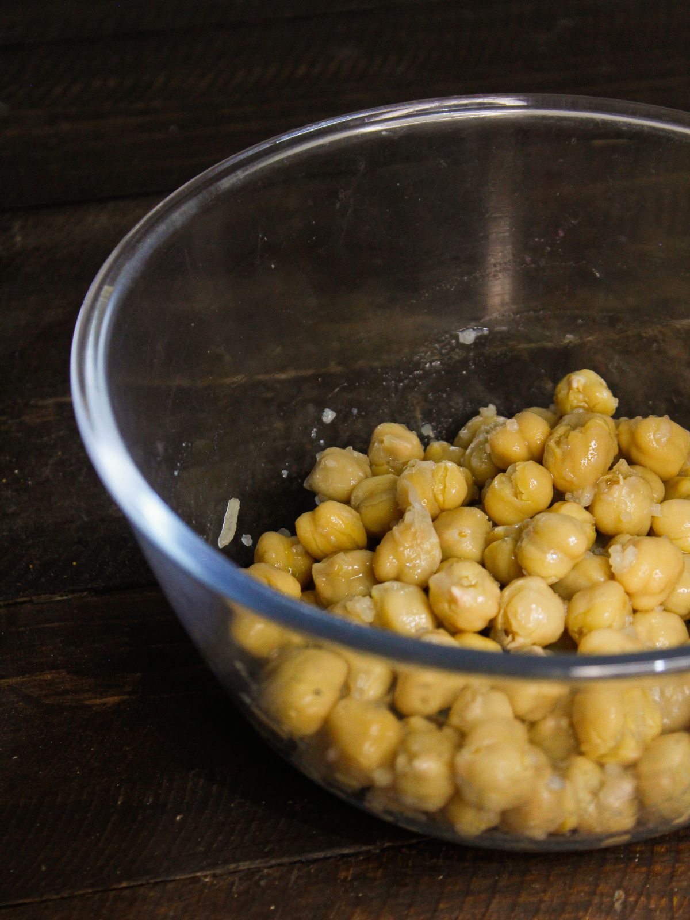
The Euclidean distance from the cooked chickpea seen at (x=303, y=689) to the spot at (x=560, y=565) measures 2 in.
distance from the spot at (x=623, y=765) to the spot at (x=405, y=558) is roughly 2 in
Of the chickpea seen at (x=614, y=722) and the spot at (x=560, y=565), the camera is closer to the chickpea seen at (x=614, y=722).
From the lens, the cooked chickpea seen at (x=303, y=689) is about 9 in away.
